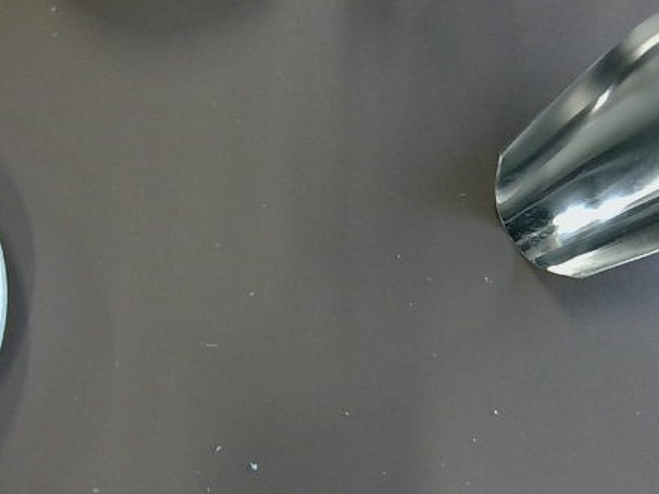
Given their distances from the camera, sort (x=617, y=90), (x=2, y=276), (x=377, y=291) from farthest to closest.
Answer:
(x=2, y=276) → (x=377, y=291) → (x=617, y=90)

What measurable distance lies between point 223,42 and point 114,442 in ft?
0.689

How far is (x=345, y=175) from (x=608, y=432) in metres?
0.176

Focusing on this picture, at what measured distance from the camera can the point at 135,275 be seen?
35.7cm

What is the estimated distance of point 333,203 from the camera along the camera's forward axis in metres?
0.345

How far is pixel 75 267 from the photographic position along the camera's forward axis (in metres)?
0.363

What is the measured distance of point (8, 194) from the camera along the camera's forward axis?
1.228ft

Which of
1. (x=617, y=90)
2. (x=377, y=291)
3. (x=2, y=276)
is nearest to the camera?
(x=617, y=90)

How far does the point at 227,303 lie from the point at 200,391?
45 millimetres

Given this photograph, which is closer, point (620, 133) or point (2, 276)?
point (620, 133)

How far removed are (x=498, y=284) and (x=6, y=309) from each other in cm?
24.9

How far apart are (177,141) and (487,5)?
0.173 m

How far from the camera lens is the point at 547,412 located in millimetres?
315

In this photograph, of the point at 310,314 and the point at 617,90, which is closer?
the point at 617,90

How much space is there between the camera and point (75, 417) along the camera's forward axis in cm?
35.2

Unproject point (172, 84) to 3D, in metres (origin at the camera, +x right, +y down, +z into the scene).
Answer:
(-0.081, -0.084, 0.367)

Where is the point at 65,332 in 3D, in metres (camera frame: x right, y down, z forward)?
(-0.133, 0.043, 0.359)

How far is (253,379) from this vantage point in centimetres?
34.0

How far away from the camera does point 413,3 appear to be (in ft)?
1.158

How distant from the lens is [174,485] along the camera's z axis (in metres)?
0.339

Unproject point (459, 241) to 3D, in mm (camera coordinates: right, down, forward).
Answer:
(63, -3, 333)

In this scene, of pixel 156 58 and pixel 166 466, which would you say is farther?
pixel 156 58

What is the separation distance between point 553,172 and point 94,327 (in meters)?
0.238
